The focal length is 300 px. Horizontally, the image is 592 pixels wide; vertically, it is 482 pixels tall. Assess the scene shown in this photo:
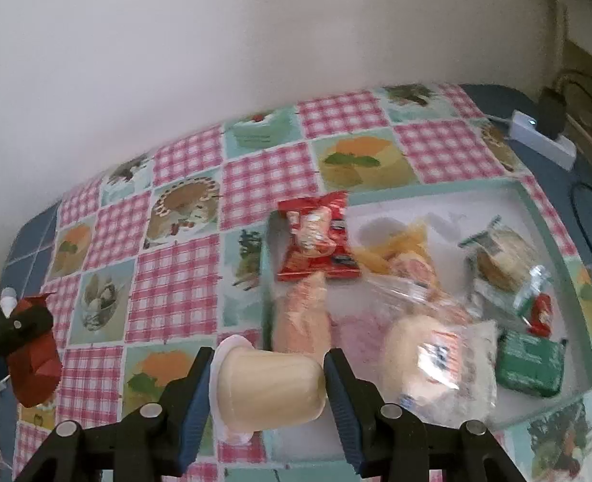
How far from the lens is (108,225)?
411 millimetres

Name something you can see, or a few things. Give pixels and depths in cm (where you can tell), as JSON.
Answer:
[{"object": "green packet", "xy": [528, 361]}, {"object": "red crinkly packet", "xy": [318, 239], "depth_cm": 26.0}, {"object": "shallow clear tray", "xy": [450, 238]}, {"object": "pale cream jelly cup", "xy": [270, 388], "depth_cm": 9.5}]

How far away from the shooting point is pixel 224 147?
0.422 meters

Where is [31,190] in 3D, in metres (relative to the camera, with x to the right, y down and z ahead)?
(-0.636, -0.152, 0.499)

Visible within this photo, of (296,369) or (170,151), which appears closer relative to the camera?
(296,369)

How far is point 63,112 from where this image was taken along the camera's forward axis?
1.304 ft

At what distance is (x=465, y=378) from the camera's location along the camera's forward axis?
170 mm

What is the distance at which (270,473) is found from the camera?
0.595 feet

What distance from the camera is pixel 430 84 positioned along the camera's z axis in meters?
0.419

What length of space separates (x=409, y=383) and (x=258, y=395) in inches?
3.51

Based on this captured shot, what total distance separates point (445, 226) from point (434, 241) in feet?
0.081

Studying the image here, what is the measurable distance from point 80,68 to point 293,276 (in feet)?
1.664

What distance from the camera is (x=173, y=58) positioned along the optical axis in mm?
381

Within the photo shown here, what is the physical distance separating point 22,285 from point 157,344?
434 millimetres

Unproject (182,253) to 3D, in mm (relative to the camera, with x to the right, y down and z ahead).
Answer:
(-135, 13, 337)

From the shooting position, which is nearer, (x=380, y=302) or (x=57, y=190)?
(x=380, y=302)

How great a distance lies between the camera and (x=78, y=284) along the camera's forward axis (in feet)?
1.166

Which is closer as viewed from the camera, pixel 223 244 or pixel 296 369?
pixel 296 369
